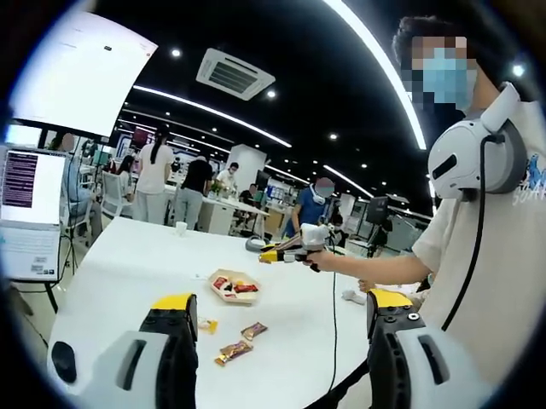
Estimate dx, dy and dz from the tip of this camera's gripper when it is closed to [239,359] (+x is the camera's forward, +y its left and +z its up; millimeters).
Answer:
(190, 91, -305)

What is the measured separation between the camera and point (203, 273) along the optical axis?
67.0 cm

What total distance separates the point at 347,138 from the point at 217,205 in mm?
2994

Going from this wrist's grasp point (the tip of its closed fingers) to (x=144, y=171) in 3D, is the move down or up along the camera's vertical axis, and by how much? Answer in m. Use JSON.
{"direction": "up", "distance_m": 0.468}

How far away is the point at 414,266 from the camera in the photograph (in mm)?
388

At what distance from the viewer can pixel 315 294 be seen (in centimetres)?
78.7

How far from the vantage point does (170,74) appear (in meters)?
2.13

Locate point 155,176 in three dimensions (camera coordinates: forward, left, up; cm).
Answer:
(160.1, 132.6, 36.1)

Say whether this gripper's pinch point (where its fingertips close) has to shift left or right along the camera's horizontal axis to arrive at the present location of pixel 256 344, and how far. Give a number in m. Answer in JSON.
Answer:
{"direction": "left", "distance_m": 0.057}

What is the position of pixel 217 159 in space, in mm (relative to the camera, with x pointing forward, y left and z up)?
(6146, 2205, 1839)

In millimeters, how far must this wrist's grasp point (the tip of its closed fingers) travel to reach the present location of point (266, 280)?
740

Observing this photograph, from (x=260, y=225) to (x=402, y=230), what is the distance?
4665 mm

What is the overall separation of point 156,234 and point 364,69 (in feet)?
8.36

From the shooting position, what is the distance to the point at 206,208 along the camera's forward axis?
122.16 inches

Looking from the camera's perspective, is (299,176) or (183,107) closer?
(183,107)

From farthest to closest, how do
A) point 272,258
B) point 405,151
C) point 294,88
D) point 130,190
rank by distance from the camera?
point 405,151 > point 294,88 > point 130,190 > point 272,258

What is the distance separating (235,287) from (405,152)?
13.021ft

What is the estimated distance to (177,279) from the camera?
550mm

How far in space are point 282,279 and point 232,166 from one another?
399.7 centimetres

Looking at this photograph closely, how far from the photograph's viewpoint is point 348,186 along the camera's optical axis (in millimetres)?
5677

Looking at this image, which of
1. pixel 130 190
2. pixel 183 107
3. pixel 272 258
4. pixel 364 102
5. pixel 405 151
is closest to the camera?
pixel 272 258

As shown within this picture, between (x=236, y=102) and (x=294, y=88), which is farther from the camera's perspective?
(x=236, y=102)

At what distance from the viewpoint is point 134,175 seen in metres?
2.10

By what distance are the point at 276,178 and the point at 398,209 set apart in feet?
14.69

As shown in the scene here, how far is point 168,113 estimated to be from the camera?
4.06 meters

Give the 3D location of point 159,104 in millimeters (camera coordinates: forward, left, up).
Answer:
(3682, 3443, 3055)

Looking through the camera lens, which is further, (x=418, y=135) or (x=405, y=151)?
(x=405, y=151)
